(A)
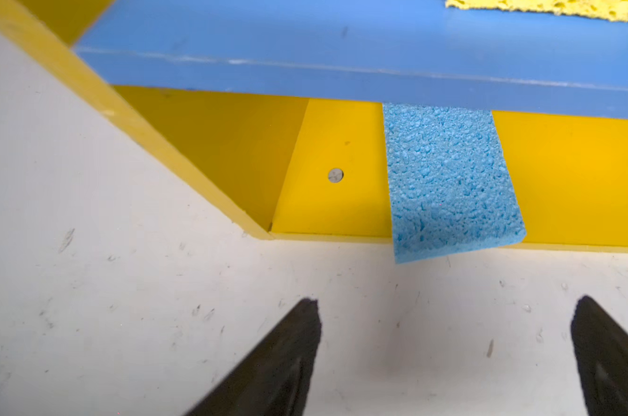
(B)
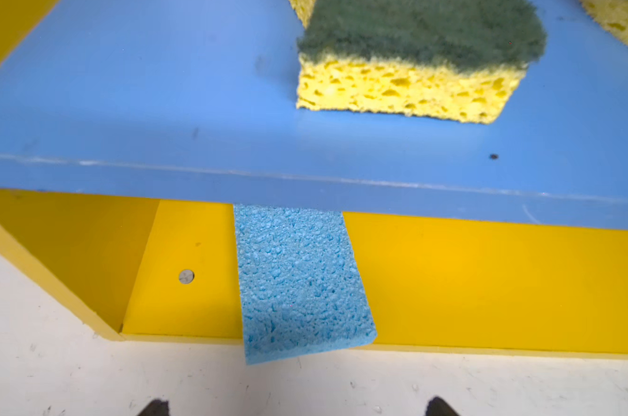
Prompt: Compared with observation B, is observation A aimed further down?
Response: Yes.

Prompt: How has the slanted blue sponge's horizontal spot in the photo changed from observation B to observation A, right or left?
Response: Right.

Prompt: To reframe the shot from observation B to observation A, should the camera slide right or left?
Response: Left.

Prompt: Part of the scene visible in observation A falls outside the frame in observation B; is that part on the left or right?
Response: Left.

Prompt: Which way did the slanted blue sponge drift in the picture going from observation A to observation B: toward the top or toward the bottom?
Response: Toward the bottom.

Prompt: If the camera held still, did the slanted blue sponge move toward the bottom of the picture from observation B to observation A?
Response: No.

